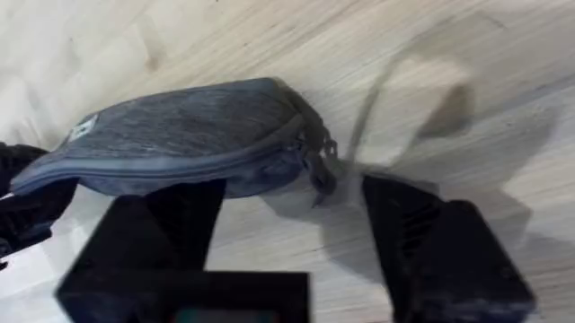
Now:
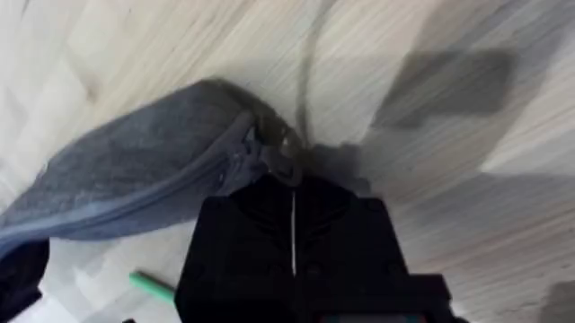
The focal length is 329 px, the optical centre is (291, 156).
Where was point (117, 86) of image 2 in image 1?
[180, 62]
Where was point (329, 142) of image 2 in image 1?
[362, 159]
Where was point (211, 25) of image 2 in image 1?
[288, 33]
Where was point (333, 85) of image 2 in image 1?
[382, 112]
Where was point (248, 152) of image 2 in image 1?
[299, 149]
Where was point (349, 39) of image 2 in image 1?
[407, 77]
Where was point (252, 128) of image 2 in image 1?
[303, 130]
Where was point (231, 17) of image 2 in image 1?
[308, 32]
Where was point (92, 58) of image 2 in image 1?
[165, 32]
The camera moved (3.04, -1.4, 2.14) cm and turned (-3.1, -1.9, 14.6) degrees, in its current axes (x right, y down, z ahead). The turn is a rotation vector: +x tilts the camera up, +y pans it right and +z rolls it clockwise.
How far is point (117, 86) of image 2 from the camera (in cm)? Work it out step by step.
Same point in image 1: (180, 62)
Lens distortion: small
With the camera's turn undone = (180, 62) rotated by (3.1, 1.9, -14.6) degrees = (168, 74)
Disparity in x = 168 − 117 = 51 px
Pixels from centre = 168 − 291 = -123 px
Depth = (focal length × move right − pixels from centre × move ahead) / disparity = (329 × 3.04 − (-123) × 2.14) / 51 = (1000.16 − (-263.22)) / 51 = 1263.38 / 51 = 24.8 cm
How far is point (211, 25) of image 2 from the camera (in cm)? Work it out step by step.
Same point in image 1: (288, 33)
Lens distortion: small
With the camera's turn undone = (288, 33) rotated by (3.1, 1.9, -14.6) degrees = (265, 16)
Disparity in x = 265 − 211 = 54 px
Pixels from centre = 265 − 291 = -26 px
Depth = (focal length × move right − pixels from centre × move ahead) / disparity = (329 × 3.04 − (-26) × 2.14) / 54 = (1000.16 − (-55.64)) / 54 = 1055.8 / 54 = 19.6 cm
